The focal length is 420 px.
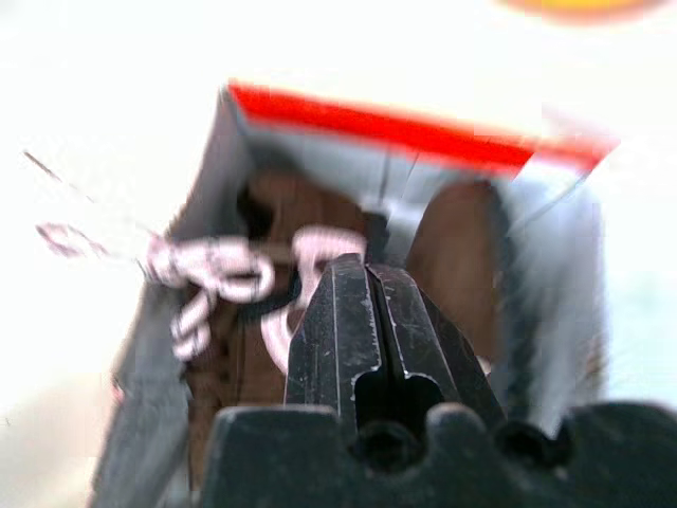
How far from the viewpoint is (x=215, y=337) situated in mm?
160

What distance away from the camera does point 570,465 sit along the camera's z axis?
0.157ft

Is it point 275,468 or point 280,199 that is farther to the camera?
point 280,199

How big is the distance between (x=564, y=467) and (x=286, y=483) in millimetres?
32

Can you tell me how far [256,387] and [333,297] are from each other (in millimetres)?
103

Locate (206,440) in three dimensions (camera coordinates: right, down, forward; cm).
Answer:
(-5.0, 7.5, 16.6)

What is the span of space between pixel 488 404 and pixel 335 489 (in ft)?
0.09

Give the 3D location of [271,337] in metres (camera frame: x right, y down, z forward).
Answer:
(-0.024, 0.033, 0.163)

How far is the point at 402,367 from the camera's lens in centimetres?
6.1

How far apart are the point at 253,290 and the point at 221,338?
2.2cm

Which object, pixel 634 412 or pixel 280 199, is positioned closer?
pixel 634 412

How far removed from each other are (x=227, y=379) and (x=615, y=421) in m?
0.14

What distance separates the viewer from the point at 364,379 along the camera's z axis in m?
0.06

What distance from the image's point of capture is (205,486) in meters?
0.05

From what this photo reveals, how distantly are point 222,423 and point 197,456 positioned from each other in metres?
0.13

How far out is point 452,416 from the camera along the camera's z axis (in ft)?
0.19

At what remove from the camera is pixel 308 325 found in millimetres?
74

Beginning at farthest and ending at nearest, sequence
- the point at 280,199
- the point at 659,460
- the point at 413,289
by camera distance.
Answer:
the point at 280,199, the point at 413,289, the point at 659,460

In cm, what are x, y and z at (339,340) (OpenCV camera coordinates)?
(0.1, 1.3, 6.4)

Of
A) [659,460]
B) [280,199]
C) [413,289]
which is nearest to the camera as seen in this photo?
[659,460]

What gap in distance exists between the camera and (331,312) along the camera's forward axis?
0.07 metres

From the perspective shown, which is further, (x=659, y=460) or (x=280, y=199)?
(x=280, y=199)

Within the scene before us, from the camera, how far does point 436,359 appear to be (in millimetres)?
63
